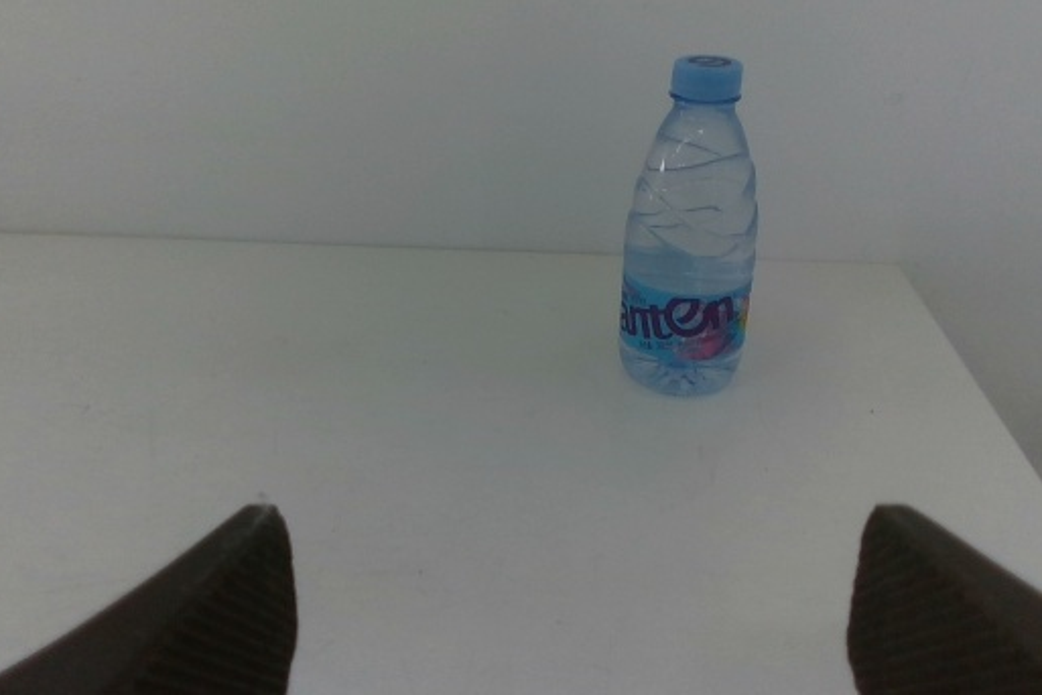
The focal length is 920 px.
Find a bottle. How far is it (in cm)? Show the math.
Pixel: (691, 224)
Endpoints: (679, 395), (703, 55)
Apparent size = sqrt((703 - 679)^2 + (395 - 55)^2) = 341 px
Physical size: about 16.8 cm
Depth = focal length * physical size / apparent size = 920 * 16.8 / 341 = 45.3 cm
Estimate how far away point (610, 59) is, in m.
0.580
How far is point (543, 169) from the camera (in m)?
0.619
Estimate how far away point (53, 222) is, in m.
0.670
